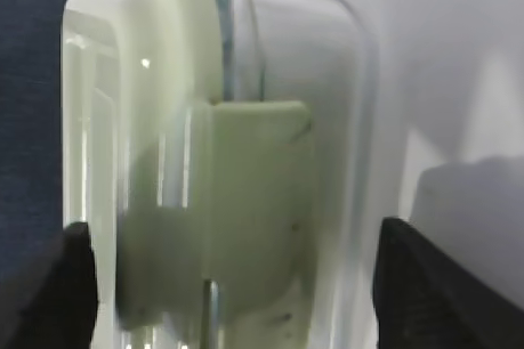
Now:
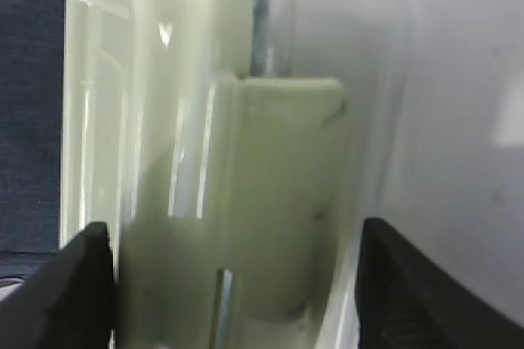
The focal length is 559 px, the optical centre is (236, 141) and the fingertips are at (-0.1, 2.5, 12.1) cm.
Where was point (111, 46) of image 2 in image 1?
[103, 84]
